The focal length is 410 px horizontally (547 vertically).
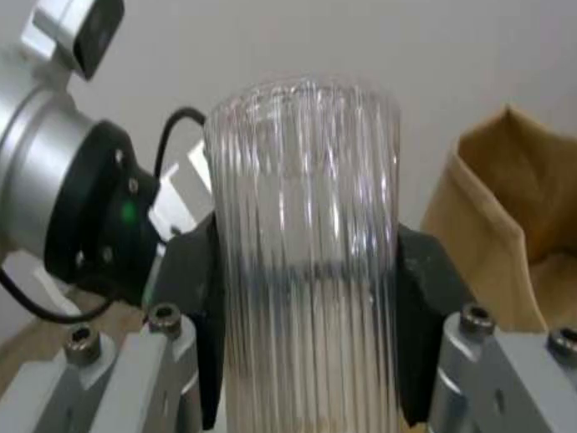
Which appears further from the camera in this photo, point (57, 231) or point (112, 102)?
point (112, 102)

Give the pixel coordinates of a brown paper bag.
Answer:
(569,229)

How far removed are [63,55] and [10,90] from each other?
36 mm

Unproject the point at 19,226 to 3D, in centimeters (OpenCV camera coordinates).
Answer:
(-13.6, 0.4, 19.7)

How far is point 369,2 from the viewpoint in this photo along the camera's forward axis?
0.556 metres

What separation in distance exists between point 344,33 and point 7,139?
477 mm

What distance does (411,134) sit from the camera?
23.02 inches

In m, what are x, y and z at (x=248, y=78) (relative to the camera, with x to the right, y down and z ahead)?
(-0.066, -0.168, 0.670)

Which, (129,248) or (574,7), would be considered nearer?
(129,248)

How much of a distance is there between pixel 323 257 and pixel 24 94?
6.79 inches

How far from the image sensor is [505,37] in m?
0.501

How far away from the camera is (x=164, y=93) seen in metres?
0.758

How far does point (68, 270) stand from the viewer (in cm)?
20.6

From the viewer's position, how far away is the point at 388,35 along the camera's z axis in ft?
1.827

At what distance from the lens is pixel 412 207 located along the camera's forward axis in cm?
61.6

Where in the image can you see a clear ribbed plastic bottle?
[306,270]

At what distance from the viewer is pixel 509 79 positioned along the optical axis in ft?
1.682

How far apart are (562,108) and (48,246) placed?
1.777ft

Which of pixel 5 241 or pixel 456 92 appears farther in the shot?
pixel 456 92
